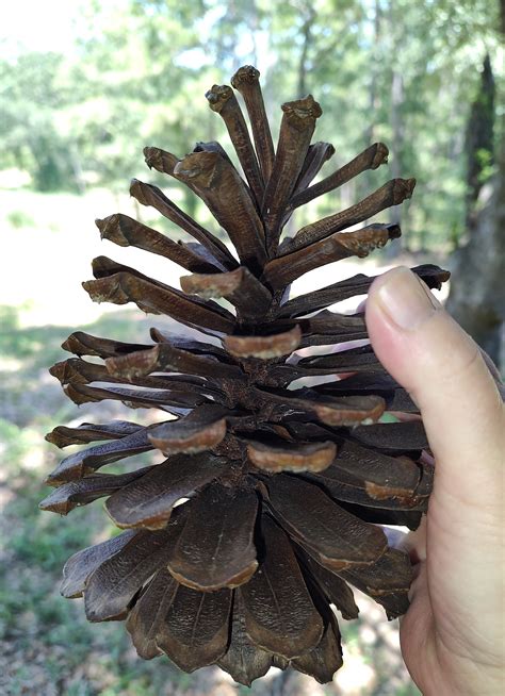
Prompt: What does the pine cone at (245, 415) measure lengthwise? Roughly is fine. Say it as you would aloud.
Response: sixteen centimetres

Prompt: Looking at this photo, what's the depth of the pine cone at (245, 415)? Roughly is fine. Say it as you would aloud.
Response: twenty-one centimetres

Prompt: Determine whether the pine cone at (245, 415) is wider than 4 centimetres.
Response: yes

